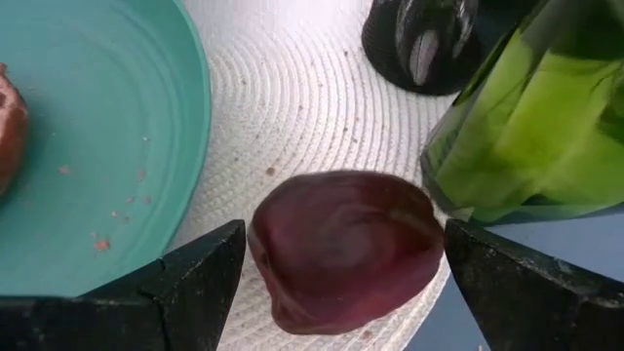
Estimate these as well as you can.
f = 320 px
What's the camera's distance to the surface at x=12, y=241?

0.138 m

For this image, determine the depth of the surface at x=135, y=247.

0.139 m

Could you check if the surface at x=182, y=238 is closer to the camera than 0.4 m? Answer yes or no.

yes

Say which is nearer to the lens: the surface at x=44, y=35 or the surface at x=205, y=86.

the surface at x=205, y=86

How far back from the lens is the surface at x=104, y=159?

0.155 m

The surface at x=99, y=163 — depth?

0.154 m

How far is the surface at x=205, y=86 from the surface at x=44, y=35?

0.119 m

